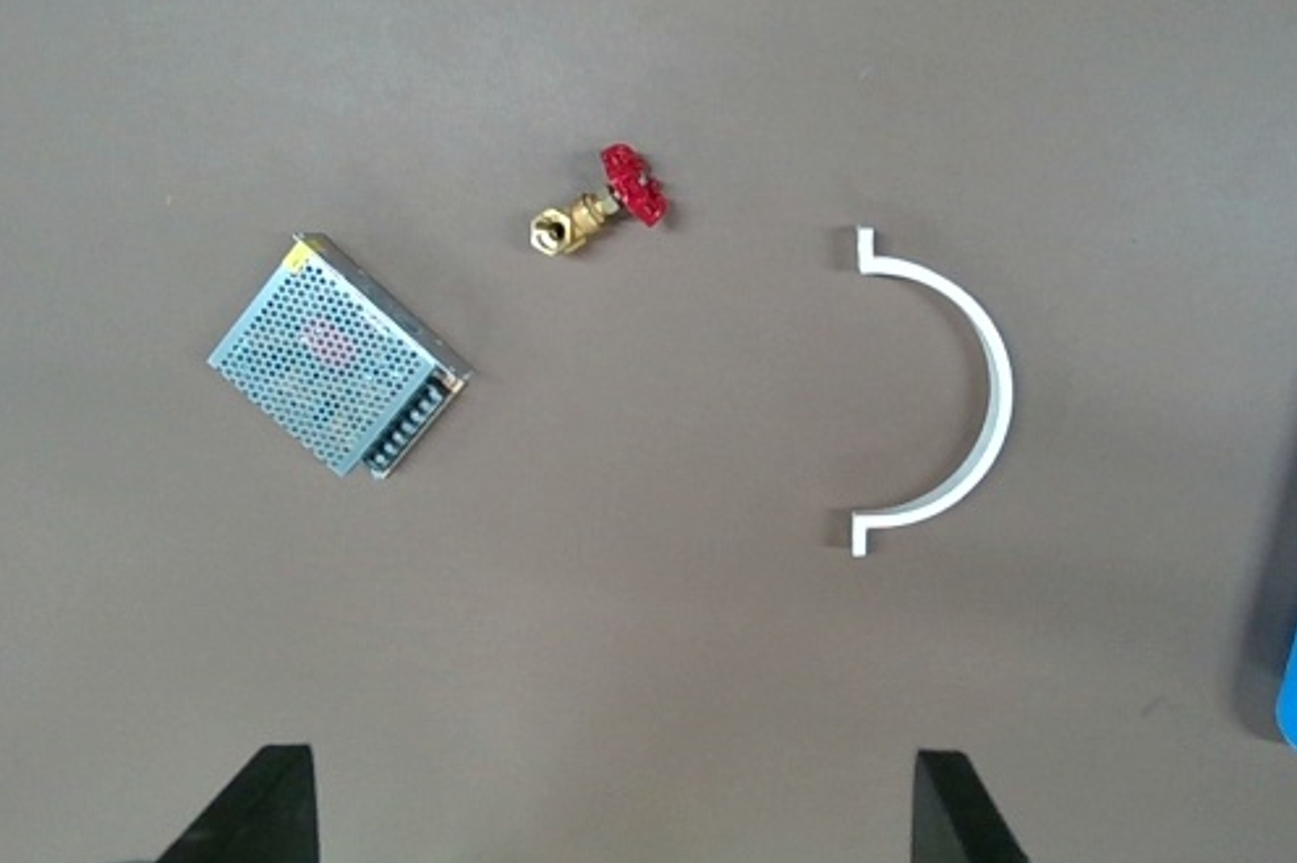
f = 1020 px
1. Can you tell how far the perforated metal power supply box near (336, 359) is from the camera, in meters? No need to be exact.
It's roughly 0.62 m from the lens.
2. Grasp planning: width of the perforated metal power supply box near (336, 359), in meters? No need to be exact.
Maybe 0.13 m.
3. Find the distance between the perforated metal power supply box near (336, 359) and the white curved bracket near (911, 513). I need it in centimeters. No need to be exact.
It comes to 36 cm.
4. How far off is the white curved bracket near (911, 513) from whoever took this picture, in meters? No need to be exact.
Approximately 0.61 m.
